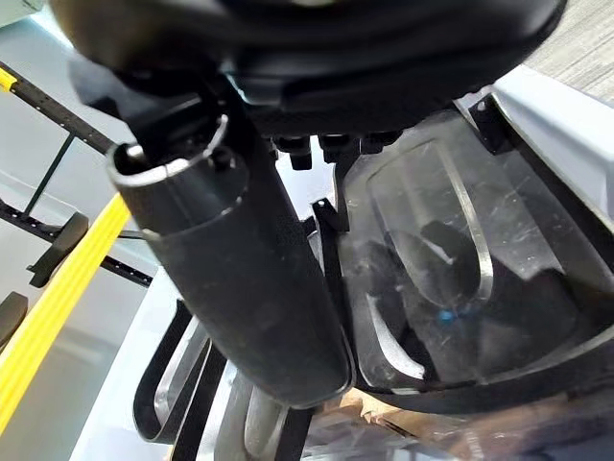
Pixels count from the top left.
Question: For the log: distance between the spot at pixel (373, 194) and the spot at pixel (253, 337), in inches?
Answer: roughly 7.8 inches

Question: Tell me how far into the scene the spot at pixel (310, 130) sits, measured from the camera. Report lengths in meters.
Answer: About 0.070 meters.

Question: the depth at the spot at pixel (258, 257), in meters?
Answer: Roughly 0.074 meters.

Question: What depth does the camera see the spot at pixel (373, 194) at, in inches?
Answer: 10.1 inches.

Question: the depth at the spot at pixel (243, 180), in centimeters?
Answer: The camera is 6.5 centimeters from the spot at pixel (243, 180).

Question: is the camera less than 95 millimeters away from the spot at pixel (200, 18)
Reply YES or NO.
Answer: YES

